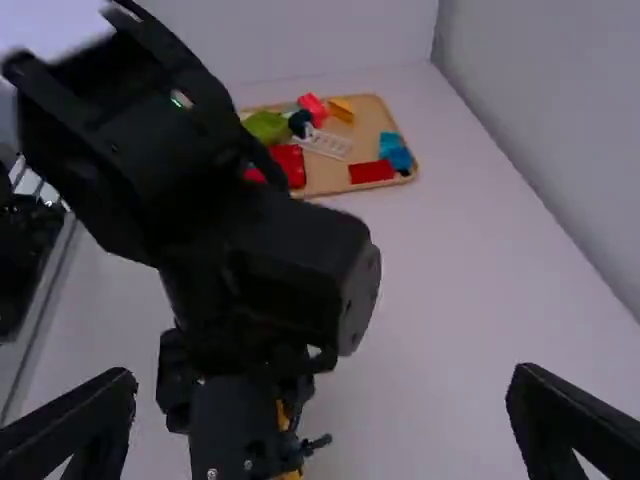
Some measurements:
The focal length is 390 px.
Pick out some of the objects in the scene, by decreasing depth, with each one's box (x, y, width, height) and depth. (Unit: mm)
orange block: [328, 98, 26, 25], 701 mm
red block: [297, 93, 32, 35], 695 mm
white plastic brick: [293, 130, 60, 30], 656 mm
dark blue block: [288, 109, 24, 30], 650 mm
green block: [242, 111, 50, 35], 647 mm
blue block: [379, 132, 25, 27], 636 mm
wooden tray: [243, 94, 175, 104], 616 mm
red block: [244, 145, 62, 44], 605 mm
blue block: [386, 146, 27, 25], 600 mm
red block: [348, 159, 47, 26], 592 mm

